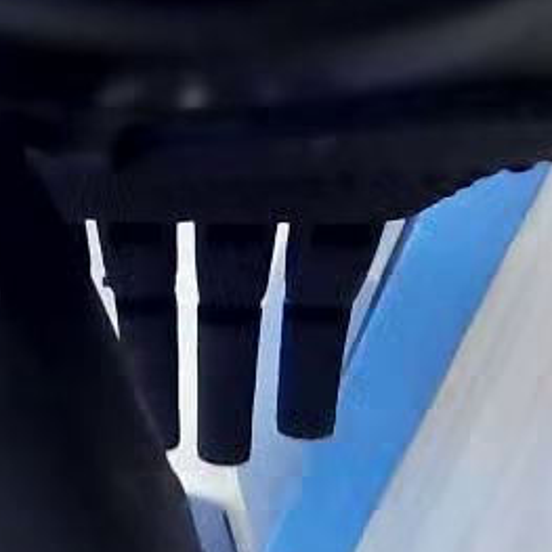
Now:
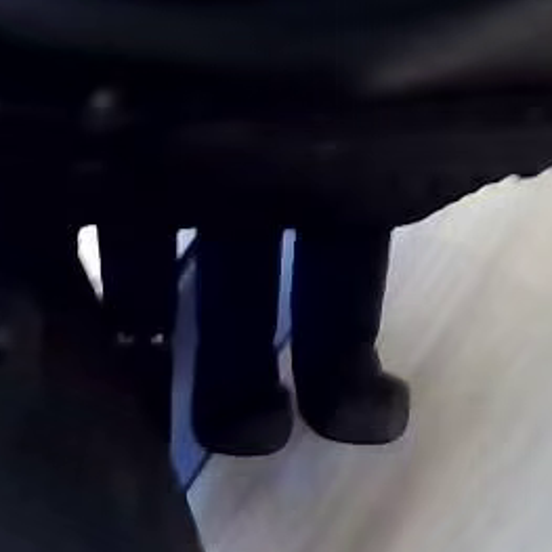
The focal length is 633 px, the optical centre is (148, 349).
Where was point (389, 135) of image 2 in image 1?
on the gripper
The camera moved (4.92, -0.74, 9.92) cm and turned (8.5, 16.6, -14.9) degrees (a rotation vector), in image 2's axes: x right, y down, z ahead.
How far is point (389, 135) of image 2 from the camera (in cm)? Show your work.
Same point in image 1: it moves with the camera, so can't triangulate
Estimated depth ≈ 5.7 cm
